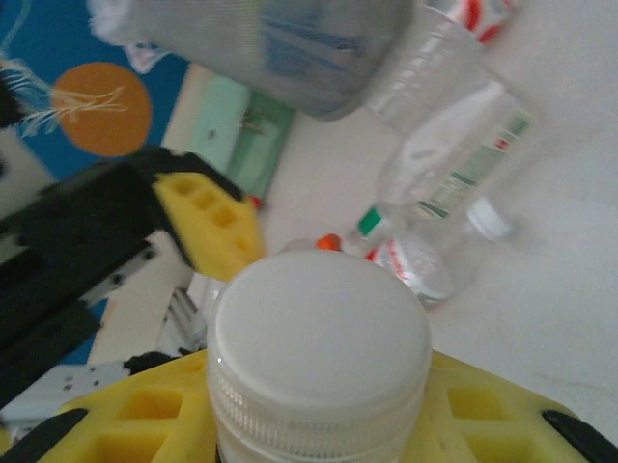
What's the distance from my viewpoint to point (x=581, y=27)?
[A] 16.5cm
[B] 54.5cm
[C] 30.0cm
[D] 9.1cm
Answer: [C]
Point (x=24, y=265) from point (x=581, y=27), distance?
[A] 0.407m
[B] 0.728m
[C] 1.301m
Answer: [A]
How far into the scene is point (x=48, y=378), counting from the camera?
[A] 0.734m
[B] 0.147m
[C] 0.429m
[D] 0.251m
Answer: [C]
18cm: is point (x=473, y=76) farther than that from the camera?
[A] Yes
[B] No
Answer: [A]
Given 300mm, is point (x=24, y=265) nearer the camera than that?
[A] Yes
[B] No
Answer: [A]
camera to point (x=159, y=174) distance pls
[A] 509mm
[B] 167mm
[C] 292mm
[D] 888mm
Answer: [B]
